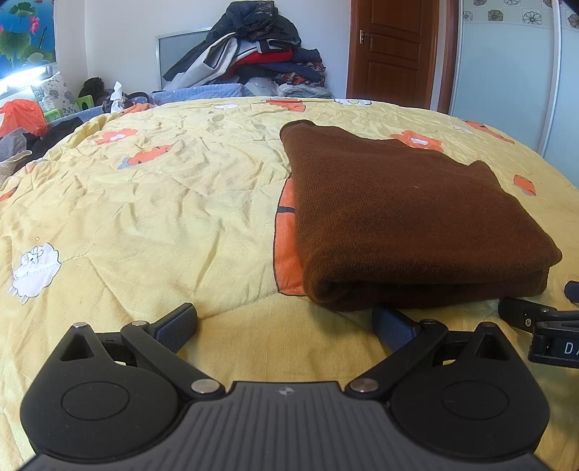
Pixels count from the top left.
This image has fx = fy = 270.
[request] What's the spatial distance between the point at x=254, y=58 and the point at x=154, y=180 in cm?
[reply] approx. 181.5 centimeters
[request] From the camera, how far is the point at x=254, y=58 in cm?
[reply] approx. 160.2 centimeters
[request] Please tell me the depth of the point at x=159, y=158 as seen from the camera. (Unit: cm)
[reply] approx. 32.3 centimeters
